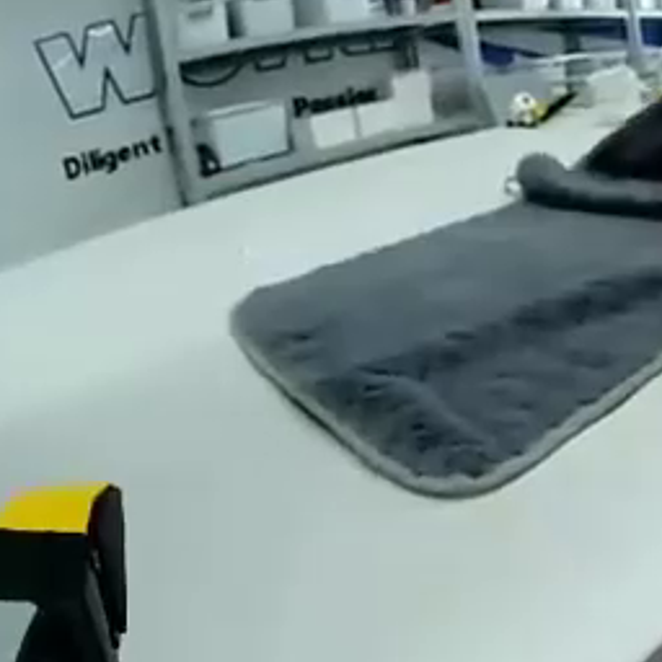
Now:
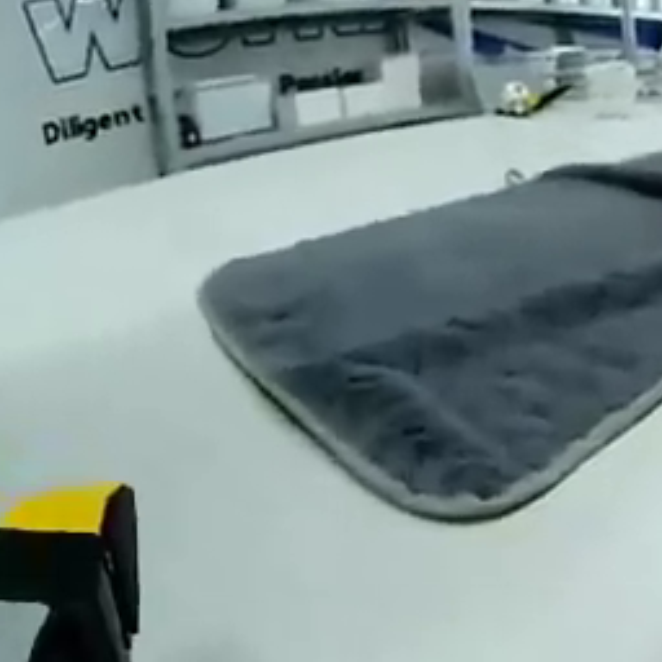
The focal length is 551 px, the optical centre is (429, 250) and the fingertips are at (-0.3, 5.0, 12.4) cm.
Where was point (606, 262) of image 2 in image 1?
[593, 272]
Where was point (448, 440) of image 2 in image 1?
[446, 433]
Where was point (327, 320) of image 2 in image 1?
[345, 339]
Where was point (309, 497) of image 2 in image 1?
[328, 490]
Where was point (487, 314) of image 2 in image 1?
[481, 326]
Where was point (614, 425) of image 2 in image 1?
[587, 415]
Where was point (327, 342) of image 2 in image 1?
[346, 357]
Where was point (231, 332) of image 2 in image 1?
[264, 352]
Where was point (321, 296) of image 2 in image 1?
[340, 318]
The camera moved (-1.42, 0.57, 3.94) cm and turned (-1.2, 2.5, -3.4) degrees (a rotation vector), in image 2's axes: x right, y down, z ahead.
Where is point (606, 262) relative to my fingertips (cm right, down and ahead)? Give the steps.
Match in image 1: (593, 272)
Lens distortion: small
Without the rotation = (593, 272) rotated by (1.2, -2.5, 3.4) degrees = (566, 269)
Parallax in x = 566 - 606 = -40 px
Pixels from centre = 566 - 429 = 137 px
Depth = (focal length * move right - pixels from centre * move ahead) / parallax = (551 * (-1.42) - 137 * 3.94) / (-40) = (-782.42 - 539.78) / (-40) = -1322.2 / (-40) = 33.1 cm
Right of the camera ≈ 11.0 cm
Down from the camera ≈ 0.7 cm
From the fingertips = (right, down, depth) - fingertips = (11.0, 0.7, 33.1) - (-0.3, 5.0, 12.4) = (11.3, -4.3, 20.7) cm
Between the fingers? no
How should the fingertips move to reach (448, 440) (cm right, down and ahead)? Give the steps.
Match in image 1: (446, 433)
Lens distortion: small
Without the rotation = (446, 433) rotated by (1.2, -2.5, 3.4) degrees = (411, 420)
Parallax in x = 411 - 448 = -37 px
Pixels from centre = 411 - 429 = -18 px
Depth = (focal length * move right - pixels from centre * move ahead) / parallax = (551 * (-1.42) - (-18) * 3.94) / (-37) = (-782.42 - (-70.92)) / (-37) = -711.5 / (-37) = 19.2 cm
Right of the camera ≈ 0.7 cm
Down from the camera ≈ 6.9 cm
From the fingertips = (right, down, depth) - fingertips = (0.7, 6.9, 19.2) - (-0.3, 5.0, 12.4) = (1.0, 1.9, 6.8) cm
Between the fingers? no
